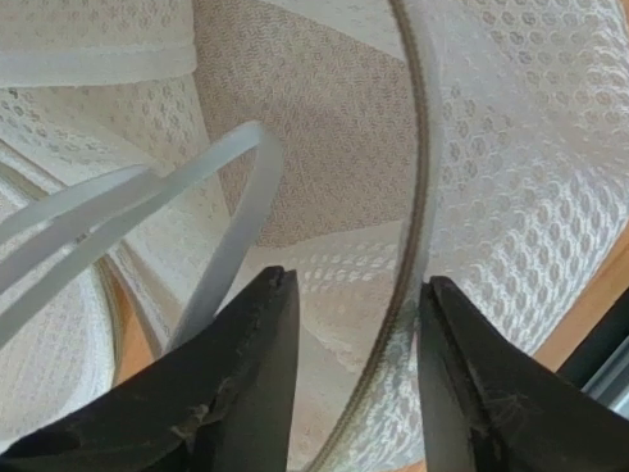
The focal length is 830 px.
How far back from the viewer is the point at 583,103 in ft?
0.578

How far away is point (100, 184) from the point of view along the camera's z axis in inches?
8.50

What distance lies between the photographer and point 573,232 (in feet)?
0.533

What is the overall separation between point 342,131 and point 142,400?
125 mm

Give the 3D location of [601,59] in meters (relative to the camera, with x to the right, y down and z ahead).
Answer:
(0.064, -0.039, 0.179)

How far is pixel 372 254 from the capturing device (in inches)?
6.95

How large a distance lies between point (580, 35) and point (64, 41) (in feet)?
0.397

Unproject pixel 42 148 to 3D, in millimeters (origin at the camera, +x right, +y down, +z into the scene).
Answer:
(-69, -23, 215)

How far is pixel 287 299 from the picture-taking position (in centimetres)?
13.1

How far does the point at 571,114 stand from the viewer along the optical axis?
174mm

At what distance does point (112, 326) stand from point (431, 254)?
15.9cm

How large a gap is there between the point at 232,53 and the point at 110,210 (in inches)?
2.01

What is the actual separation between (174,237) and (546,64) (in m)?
0.098

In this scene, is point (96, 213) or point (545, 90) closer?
point (545, 90)

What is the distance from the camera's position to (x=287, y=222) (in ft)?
0.695

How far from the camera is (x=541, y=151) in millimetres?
160

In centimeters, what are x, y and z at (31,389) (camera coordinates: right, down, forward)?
(-9.9, 5.4, 29.9)

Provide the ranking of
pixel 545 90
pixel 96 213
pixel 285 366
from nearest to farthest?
pixel 285 366 → pixel 545 90 → pixel 96 213

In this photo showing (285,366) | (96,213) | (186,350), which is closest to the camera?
(186,350)

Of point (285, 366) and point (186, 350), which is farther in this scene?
point (285, 366)

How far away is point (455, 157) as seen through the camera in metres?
0.155

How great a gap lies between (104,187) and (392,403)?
105 mm
